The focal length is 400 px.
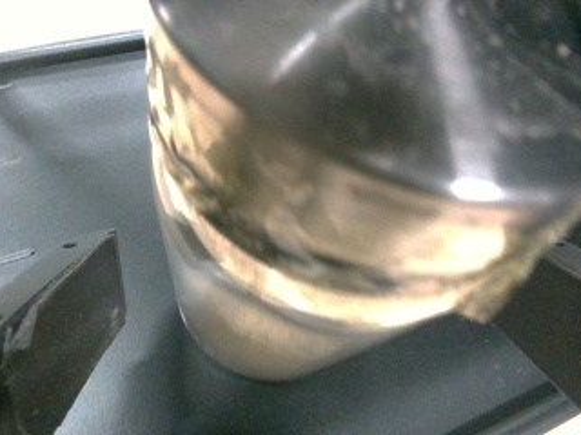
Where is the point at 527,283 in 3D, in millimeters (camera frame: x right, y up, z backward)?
(48, -13, -82)

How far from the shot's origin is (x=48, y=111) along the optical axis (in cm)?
15.3

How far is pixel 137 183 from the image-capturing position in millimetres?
144

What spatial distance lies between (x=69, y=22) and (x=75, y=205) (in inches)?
4.70

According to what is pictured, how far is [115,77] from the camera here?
16.8 cm

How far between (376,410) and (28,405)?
99mm

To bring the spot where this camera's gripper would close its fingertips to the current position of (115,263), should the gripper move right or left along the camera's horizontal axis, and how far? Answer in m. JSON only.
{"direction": "left", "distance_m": 0.042}

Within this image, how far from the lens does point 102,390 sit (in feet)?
0.37

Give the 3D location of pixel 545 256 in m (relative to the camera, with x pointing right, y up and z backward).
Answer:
(0.049, -0.007, -0.078)

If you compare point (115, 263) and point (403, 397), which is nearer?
point (115, 263)

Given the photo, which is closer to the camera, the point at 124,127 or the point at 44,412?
the point at 44,412

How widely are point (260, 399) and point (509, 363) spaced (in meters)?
0.09

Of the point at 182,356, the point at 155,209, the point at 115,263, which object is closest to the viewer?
the point at 115,263

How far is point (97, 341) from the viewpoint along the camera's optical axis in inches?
3.14

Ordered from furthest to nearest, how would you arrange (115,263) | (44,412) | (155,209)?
(155,209) → (115,263) → (44,412)

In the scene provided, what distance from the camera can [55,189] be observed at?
138 millimetres

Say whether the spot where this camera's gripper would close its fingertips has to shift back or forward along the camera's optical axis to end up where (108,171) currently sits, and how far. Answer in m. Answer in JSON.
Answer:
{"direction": "forward", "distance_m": 0.031}

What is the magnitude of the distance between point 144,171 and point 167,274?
0.04 metres

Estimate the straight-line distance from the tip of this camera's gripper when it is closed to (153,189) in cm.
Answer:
6.5

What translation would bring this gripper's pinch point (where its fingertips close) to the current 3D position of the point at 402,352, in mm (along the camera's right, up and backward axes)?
(34, -38, -19)

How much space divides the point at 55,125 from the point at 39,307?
0.12 meters

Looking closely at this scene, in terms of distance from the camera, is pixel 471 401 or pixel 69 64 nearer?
pixel 471 401

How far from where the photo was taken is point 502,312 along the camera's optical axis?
0.293 feet

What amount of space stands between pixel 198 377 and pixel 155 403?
0.01 meters

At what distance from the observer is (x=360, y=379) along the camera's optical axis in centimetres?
12.7

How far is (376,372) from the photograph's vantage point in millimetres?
129

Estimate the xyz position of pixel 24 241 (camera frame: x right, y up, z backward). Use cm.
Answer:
(-9.0, -0.8, -12.7)
